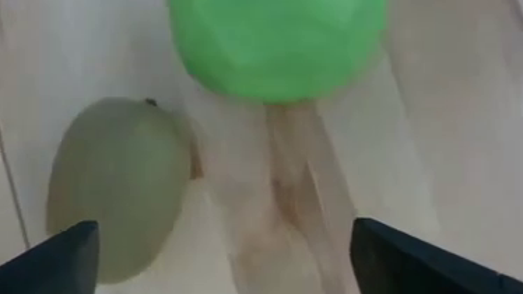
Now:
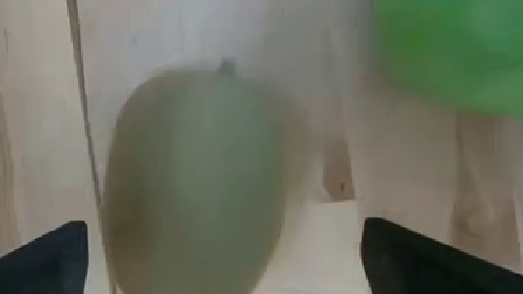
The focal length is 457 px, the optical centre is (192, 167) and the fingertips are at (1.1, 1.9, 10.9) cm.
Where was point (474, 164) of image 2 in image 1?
[280, 141]
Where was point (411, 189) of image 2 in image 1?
[242, 164]
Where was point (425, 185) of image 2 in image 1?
[251, 160]
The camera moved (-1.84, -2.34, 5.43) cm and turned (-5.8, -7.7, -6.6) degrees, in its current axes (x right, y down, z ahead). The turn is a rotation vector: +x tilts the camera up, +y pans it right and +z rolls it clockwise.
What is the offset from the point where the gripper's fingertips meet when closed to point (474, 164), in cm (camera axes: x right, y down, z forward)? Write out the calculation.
Match in image 1: (280, 141)
Lens distortion: small
Without the rotation = (280, 141) rotated by (5.8, 7.7, 6.6) degrees = (352, 107)
Shift in x = 352 − 474 = -122 px
Pixels from centre = 352 − 192 = 160 px
Depth = (focal length × move right − pixels from centre × move ahead) ÷ shift = (457 × (-1.84) − 160 × 5.43) ÷ (-122) = (-840.88 − 868.8) ÷ (-122) = -1709.68 ÷ (-122) = 14.0 cm
Right of the camera = (x − centre x) × depth ÷ focal length = (474 − 192) × 14.0 ÷ 457 = 8.6 cm
Down from the camera = (y − centre y) × depth ÷ focal length = (164 − 167) × 14.0 ÷ 457 = -0.1 cm
From the fingertips = (right, down, depth) − fingertips = (8.6, -0.1, 14.0) − (1.1, 1.9, 10.9) = (7.5, -2.0, 3.1) cm
Between the fingers? no
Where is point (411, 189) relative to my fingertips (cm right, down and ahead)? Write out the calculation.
Match in image 1: (242, 164)
Lens distortion: small
Without the rotation = (242, 164) rotated by (5.8, 7.7, 6.6) degrees = (309, 127)
Shift in x = 309 − 411 = -102 px
Pixels from centre = 309 − 192 = 117 px
Depth = (focal length × move right − pixels from centre × move ahead) ÷ shift = (457 × (-1.84) − 117 × 5.43) ÷ (-102) = (-840.88 − 635.31) ÷ (-102) = -1476.19 ÷ (-102) = 14.5 cm
Right of the camera = (x − centre x) × depth ÷ focal length = (411 − 192) × 14.5 ÷ 457 = 6.9 cm
Down from the camera = (y − centre y) × depth ÷ focal length = (189 − 167) × 14.5 ÷ 457 = 0.7 cm
From the fingertips = (right, down, depth) − fingertips = (6.9, 0.7, 14.5) − (1.1, 1.9, 10.9) = (5.8, -1.2, 3.6) cm
Between the fingers? no
